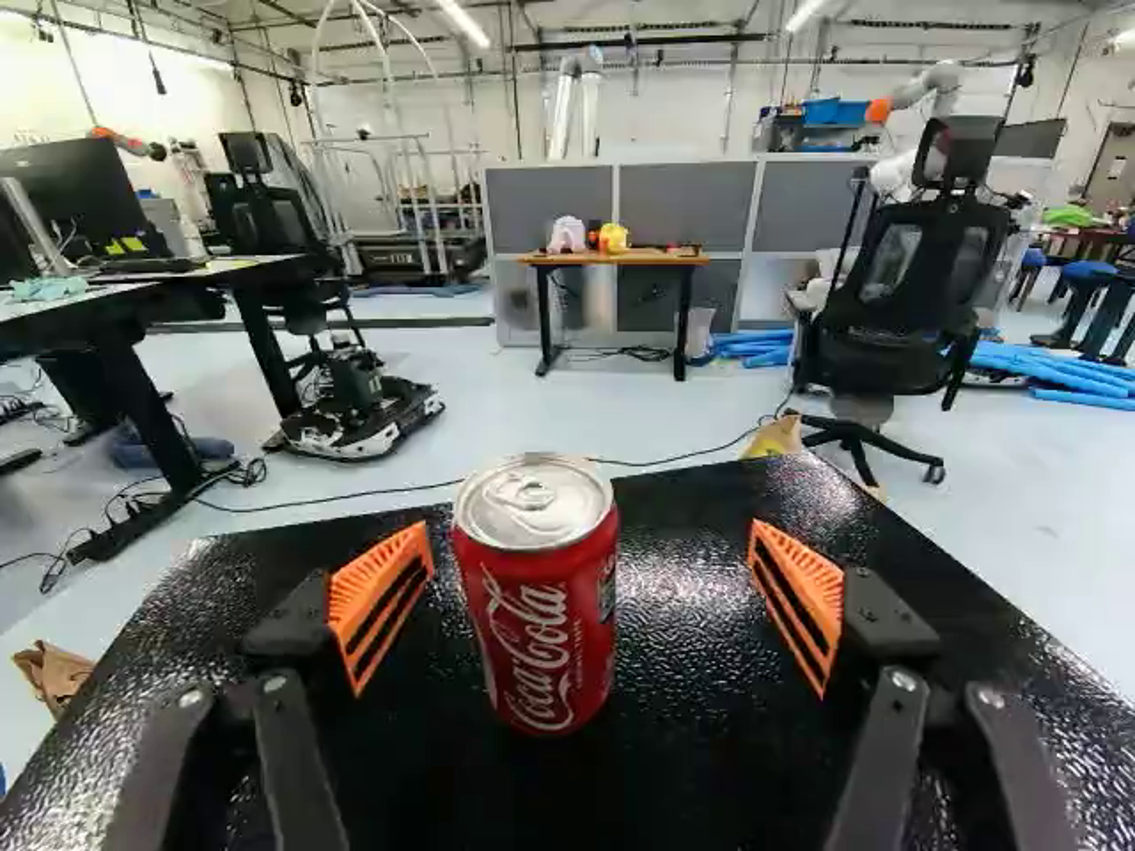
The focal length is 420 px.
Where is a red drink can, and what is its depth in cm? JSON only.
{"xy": [534, 518], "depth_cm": 13.8}
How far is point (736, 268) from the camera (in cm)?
276.0
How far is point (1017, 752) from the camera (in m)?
0.09
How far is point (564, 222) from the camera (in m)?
2.31
